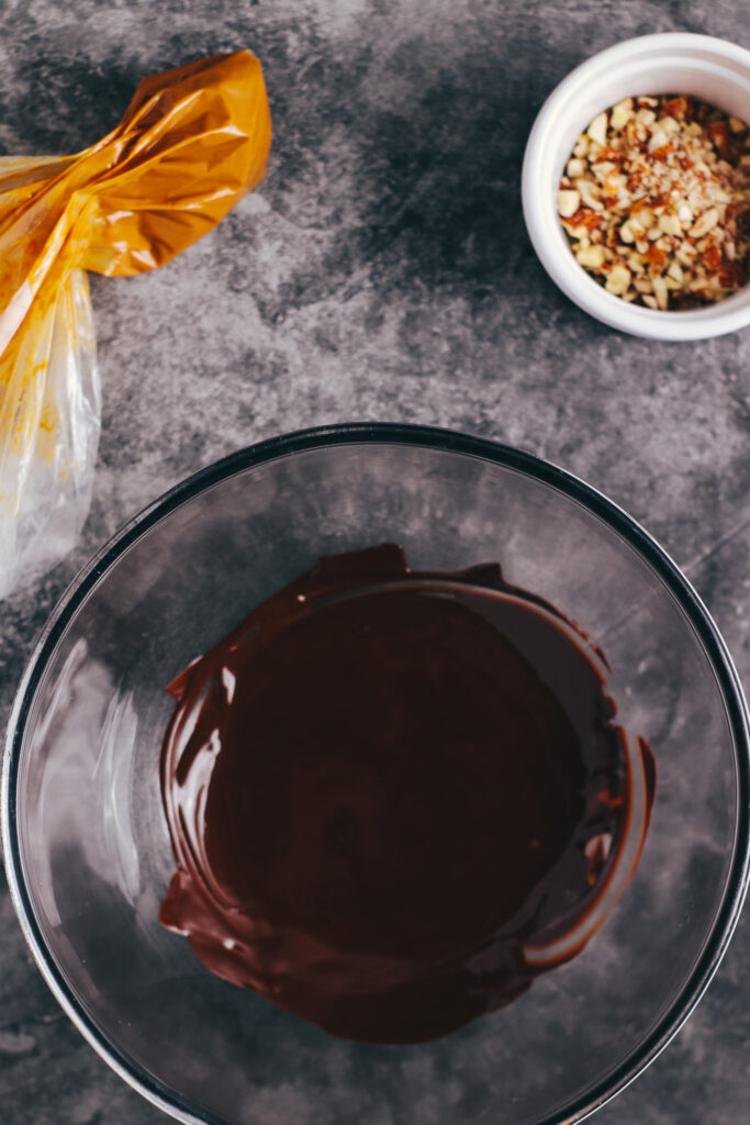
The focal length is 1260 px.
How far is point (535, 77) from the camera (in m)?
0.39
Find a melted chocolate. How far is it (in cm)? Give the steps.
Position in the image: (395, 797)
Edges: (250, 986), (541, 601)
Apparent size = sqrt((541 - 250)**2 + (986 - 601)**2) = 483 px
Actual size ~ 13.5 cm
Depth = focal length * actual size / apparent size = 1260 * 13.5 / 483 = 35.2 cm
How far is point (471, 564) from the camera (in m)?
0.36
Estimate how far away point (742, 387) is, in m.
0.39
